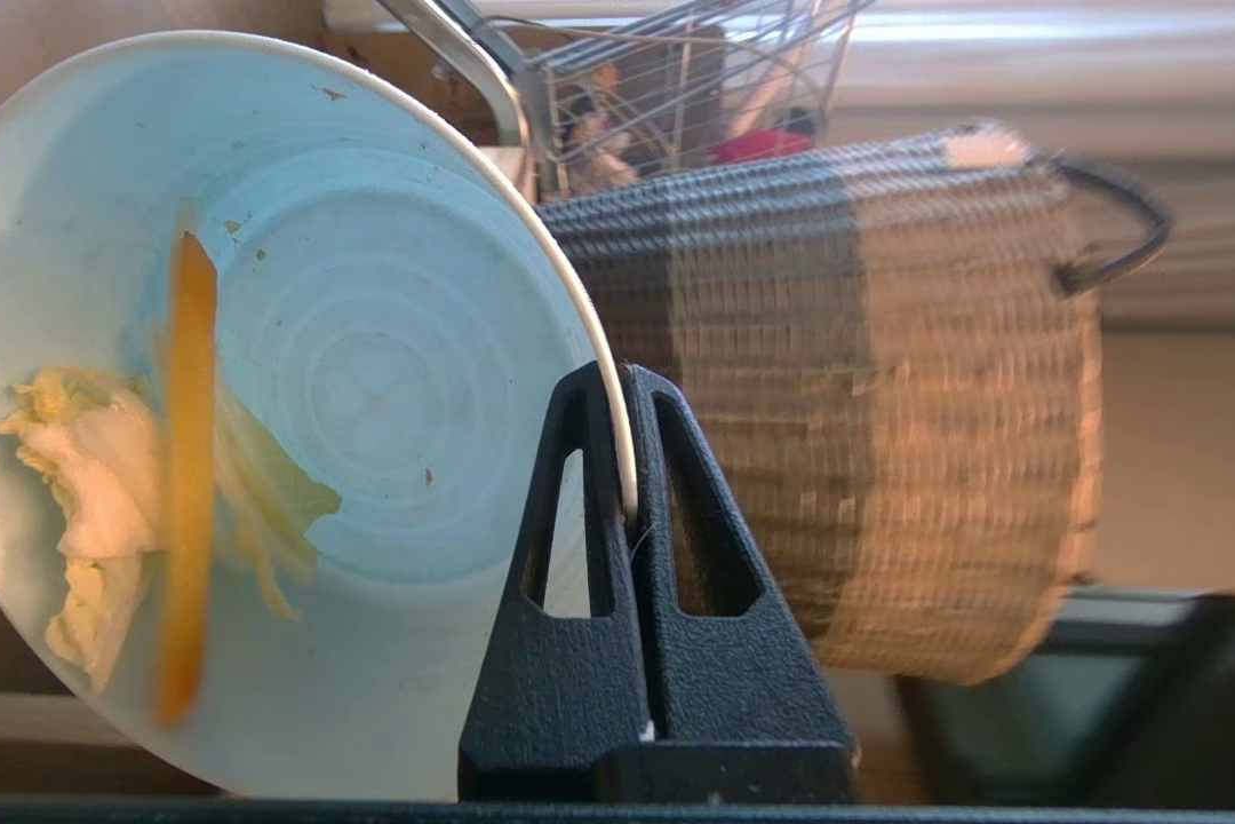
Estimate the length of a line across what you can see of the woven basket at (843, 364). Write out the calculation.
True size ~ 37.9 cm
Opposite edges: (814, 152), (886, 672)
Size in the image = sqrt((886 - 814)**2 + (672 - 152)**2) = 525 px
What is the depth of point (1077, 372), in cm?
44.5
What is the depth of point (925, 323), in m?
0.467
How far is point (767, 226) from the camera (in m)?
0.508
